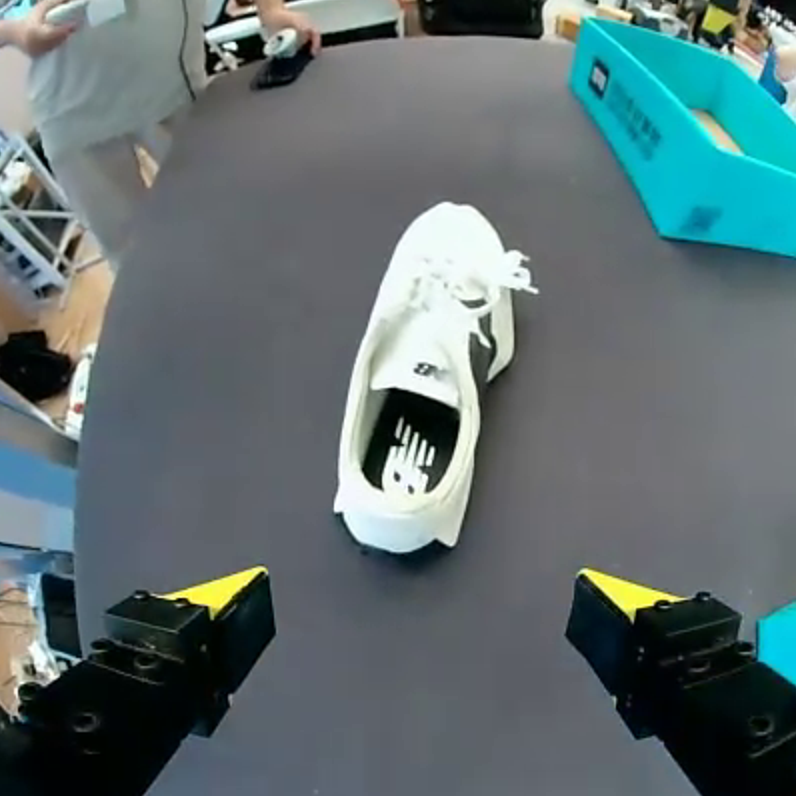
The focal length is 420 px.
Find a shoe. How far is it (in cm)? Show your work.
Pixel: (427, 383)
Opposite edges: (357, 358), (478, 395)
Span in pixels = √((478 − 357)² + (395 − 358)²) = 127 px
Real span ≈ 7.5 cm
Distance from the camera = focal length × real span ÷ span in pixels = 420 × 7.5 ÷ 127 = 24.8 cm
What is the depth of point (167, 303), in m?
0.376
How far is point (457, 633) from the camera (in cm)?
28.2
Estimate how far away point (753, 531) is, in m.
0.290
